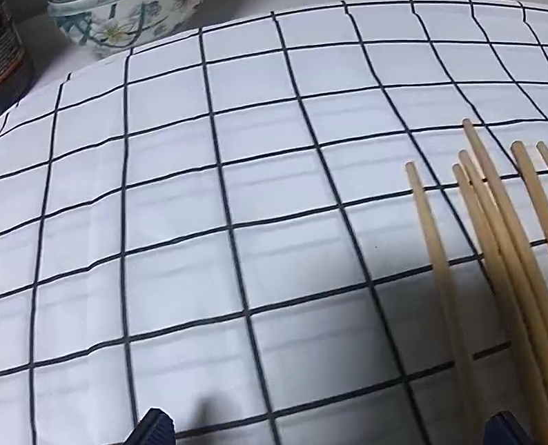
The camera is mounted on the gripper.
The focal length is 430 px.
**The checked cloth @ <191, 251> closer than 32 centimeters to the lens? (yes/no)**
yes

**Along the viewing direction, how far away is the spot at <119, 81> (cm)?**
23.6 centimeters

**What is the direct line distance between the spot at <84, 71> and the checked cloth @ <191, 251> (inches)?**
6.7 inches

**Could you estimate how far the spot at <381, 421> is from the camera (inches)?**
4.9 inches

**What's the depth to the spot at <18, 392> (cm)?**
14.0 centimeters

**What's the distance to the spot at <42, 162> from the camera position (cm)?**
21.5 centimeters

